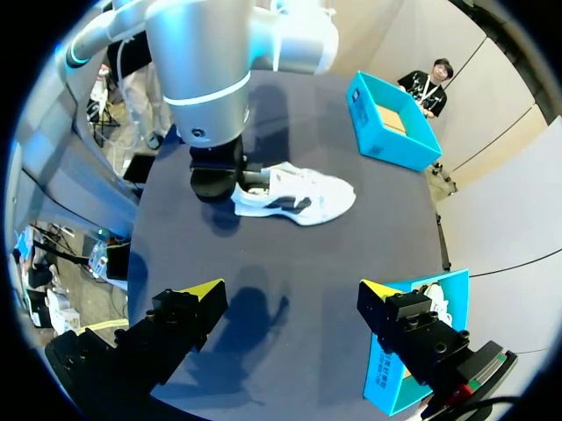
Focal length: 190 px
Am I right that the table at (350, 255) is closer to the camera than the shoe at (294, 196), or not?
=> No
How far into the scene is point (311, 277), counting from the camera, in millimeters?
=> About 410 millimeters
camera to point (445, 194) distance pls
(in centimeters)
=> About 178.6 centimeters
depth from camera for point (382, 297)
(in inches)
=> About 3.4 inches
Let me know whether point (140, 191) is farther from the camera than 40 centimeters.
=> Yes
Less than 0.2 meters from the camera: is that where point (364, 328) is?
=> No
